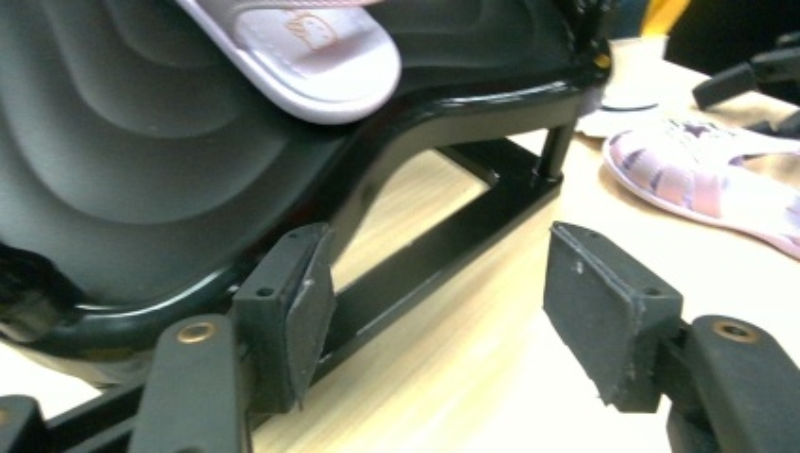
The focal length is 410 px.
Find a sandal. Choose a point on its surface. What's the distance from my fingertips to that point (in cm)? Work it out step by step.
Where the fingertips would meet: at (435, 254), depth ≈ 11.4 cm
Sandal: at (676, 161), depth ≈ 25.1 cm
Ahead = object depth − fingertip depth = 25.1 − 11.4 = 13.7 cm
Right of the fingertips ≈ 16.1 cm
Down from the fingertips ≈ -4.8 cm
Straight-line distance = √(ahead² + right² + down²) = √(13.7² + 16.1² + (-4.8)²) = 21.7 cm
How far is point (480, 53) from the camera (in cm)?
19.4
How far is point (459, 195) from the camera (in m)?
0.281
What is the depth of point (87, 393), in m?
0.195
